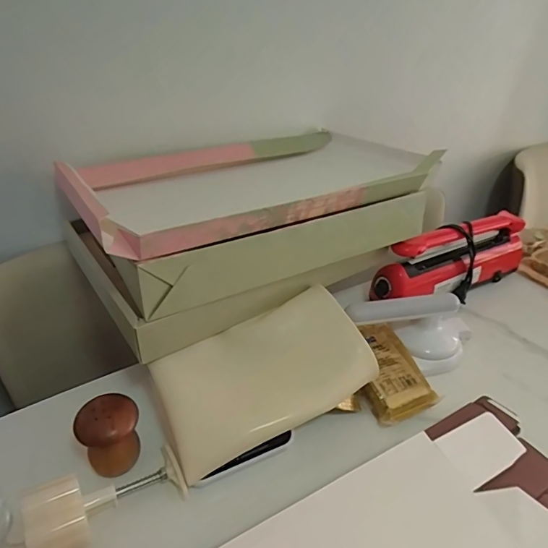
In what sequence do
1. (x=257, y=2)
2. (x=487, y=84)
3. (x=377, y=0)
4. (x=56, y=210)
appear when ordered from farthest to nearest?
(x=487, y=84) → (x=377, y=0) → (x=56, y=210) → (x=257, y=2)

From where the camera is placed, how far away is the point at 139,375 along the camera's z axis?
0.593 meters

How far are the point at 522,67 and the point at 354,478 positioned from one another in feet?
3.354

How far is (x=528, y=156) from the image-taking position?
3.800 ft

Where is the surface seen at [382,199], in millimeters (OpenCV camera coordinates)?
(144, -99, 577)

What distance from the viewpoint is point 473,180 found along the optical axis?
119.3cm

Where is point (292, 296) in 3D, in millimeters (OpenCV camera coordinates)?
(25, 30, 579)

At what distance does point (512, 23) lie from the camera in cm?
93.2

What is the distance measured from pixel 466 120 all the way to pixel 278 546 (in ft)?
3.434

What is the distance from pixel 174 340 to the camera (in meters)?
0.501

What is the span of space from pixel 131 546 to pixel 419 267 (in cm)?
55.1

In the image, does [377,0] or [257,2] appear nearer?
[257,2]

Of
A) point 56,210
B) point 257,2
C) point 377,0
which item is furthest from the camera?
point 377,0

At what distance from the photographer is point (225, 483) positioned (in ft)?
1.554

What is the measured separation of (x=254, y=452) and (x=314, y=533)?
0.358ft

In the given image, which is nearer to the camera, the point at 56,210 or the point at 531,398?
the point at 531,398

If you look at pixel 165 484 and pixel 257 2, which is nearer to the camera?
pixel 165 484

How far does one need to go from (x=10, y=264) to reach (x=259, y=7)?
51.5 cm

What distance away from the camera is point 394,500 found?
41.9 cm

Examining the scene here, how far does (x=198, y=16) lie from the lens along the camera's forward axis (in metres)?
0.484

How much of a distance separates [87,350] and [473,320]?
2.172ft

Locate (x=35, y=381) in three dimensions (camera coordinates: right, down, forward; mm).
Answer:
(-412, 185, 746)

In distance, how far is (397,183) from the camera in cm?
57.6
